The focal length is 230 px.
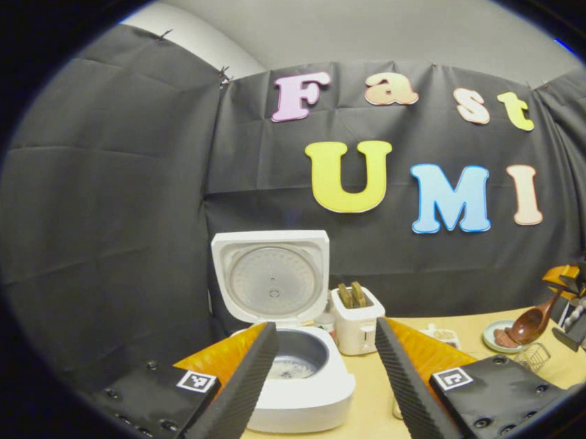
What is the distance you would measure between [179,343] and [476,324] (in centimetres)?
124.3

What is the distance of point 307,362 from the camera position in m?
0.463

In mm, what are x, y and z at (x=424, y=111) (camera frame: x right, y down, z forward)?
(563, -564, 755)

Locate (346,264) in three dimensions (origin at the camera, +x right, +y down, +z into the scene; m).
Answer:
(0.223, 0.215, 0.896)

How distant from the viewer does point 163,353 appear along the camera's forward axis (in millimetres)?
676

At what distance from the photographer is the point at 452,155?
0.732m

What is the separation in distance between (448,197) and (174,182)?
3.906 ft

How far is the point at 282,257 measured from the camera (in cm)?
47.7

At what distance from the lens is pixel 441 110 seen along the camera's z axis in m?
0.724

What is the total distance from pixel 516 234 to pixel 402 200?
2.019 feet

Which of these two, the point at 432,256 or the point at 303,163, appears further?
the point at 303,163

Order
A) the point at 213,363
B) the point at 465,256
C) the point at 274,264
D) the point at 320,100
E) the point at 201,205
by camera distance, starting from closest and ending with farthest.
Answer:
the point at 213,363, the point at 274,264, the point at 465,256, the point at 320,100, the point at 201,205

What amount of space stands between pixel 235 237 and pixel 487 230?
3.209ft

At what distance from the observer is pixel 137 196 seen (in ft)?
2.366

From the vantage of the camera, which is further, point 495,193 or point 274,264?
point 495,193

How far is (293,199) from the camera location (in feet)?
3.147

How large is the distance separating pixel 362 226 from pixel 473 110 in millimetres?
869

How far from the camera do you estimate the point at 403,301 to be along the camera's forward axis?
818mm

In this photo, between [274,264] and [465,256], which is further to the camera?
[465,256]

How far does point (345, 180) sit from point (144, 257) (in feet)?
2.956

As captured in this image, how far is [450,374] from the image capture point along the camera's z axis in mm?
51

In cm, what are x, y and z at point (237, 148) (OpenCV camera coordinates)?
(-29.0, -40.2, 105.1)

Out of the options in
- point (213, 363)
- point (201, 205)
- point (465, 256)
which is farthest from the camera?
point (201, 205)
